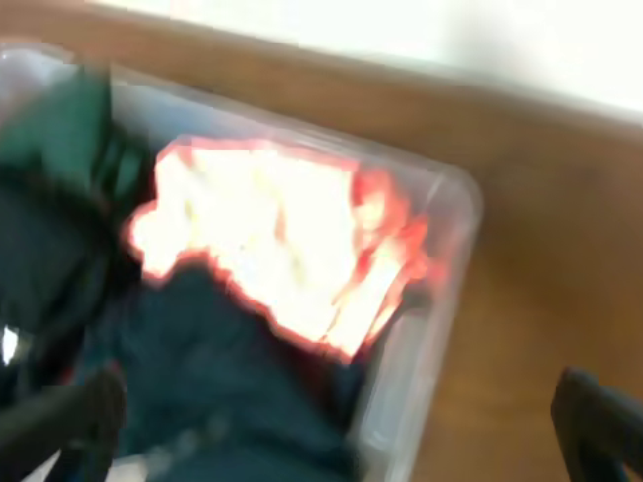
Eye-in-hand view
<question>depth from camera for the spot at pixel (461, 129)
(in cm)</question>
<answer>49.3 cm.</answer>
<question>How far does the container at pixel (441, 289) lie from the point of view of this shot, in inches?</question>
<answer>12.1 in.</answer>
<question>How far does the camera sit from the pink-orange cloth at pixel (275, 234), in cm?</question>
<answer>31.3 cm.</answer>
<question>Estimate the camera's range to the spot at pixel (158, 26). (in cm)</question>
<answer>55.8 cm.</answer>
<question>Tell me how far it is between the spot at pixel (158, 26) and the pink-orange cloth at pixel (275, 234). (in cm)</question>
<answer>40.4 cm.</answer>
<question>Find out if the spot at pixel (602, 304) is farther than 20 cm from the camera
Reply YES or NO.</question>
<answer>YES.</answer>
